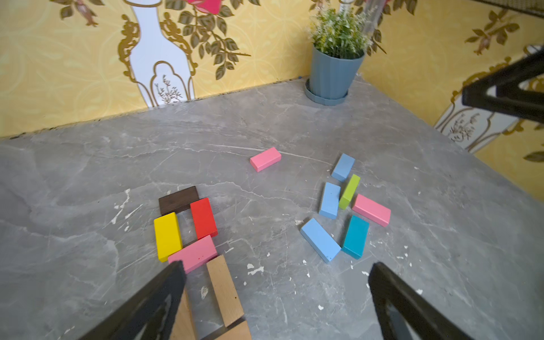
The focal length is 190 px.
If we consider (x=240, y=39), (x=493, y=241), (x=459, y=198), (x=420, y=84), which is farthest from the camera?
(x=420, y=84)

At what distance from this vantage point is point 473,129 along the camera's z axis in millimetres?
503

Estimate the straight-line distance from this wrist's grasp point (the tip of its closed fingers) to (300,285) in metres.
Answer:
0.205

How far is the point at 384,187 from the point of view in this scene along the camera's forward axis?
0.382 meters

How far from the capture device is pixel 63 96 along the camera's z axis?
40.5 centimetres

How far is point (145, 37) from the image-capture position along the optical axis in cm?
41.2

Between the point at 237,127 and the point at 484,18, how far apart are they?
618 mm

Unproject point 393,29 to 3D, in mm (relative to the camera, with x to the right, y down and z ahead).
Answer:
(382, -402, 608)

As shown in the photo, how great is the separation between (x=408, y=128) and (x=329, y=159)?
26.7 cm

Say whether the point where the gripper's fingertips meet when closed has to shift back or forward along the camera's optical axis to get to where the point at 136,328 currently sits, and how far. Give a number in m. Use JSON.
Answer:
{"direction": "back", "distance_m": 0.027}

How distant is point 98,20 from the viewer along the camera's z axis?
36.2 cm

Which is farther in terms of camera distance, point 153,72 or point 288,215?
point 153,72

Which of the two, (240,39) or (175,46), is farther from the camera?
(240,39)

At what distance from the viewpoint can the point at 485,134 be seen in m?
0.486

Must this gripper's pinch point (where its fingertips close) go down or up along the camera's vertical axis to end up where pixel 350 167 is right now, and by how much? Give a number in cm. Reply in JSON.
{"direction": "up", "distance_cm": 4.4}

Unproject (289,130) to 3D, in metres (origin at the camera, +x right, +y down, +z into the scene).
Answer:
(0.039, -0.078, 0.469)

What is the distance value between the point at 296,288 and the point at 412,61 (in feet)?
2.248

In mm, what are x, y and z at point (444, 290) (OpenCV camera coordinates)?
(249, 172, 276)

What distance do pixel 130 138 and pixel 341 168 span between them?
0.448 metres

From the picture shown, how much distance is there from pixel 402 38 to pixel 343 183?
0.525 meters

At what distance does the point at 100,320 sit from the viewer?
0.226 m

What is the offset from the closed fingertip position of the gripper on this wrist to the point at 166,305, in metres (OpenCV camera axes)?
(-0.048, 0.009, -0.010)

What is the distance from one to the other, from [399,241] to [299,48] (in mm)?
568

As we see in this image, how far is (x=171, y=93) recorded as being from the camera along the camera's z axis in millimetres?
508

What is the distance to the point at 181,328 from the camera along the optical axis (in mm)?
217

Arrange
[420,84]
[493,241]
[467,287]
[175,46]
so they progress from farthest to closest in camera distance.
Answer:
[420,84]
[175,46]
[493,241]
[467,287]

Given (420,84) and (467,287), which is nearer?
(467,287)
